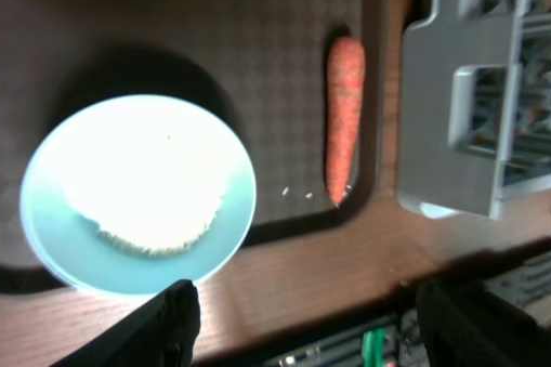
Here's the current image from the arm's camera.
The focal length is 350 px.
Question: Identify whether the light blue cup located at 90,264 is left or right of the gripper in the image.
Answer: left

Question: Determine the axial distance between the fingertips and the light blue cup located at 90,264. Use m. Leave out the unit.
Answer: 0.087

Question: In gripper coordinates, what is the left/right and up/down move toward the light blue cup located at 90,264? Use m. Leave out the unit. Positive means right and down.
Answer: -0.124, 0.065

